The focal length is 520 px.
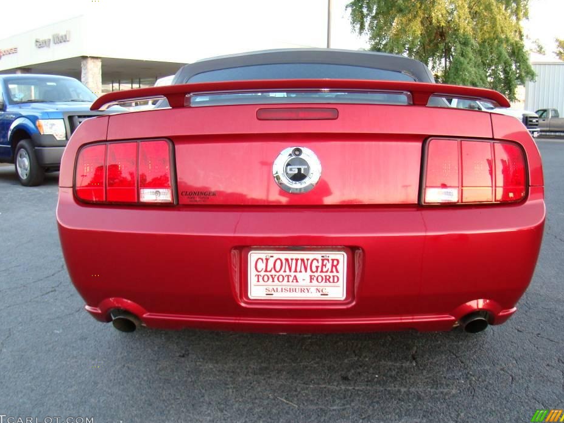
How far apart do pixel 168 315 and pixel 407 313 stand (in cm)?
96

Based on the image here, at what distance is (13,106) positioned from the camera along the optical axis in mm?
8523

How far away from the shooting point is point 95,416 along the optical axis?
2.11 metres

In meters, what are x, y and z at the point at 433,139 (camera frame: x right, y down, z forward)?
(0.60, -0.29, 2.04)

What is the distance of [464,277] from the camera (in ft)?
6.53

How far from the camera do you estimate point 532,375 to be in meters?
2.41

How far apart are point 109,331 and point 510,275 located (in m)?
2.12

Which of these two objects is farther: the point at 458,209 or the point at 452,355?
the point at 452,355

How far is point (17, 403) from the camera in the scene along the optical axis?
220cm

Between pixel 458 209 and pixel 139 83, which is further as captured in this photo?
pixel 139 83

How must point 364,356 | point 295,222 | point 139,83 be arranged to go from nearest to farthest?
point 295,222, point 364,356, point 139,83

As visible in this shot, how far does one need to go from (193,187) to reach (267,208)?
309mm

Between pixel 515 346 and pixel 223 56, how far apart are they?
2.46 meters

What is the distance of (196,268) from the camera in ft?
6.51

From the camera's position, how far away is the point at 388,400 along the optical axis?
87.2 inches

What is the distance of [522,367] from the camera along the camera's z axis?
249 cm

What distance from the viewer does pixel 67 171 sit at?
2.24 meters

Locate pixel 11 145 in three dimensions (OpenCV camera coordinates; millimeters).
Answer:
(-4412, -1077, 8415)

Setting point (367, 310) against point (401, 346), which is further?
point (401, 346)

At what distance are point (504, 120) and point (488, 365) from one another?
1.19 meters

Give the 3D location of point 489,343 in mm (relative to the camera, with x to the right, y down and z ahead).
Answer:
(1097, 697, 2747)

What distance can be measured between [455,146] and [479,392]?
1.08 meters

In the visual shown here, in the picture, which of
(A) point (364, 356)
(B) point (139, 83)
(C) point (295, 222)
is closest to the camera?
(C) point (295, 222)
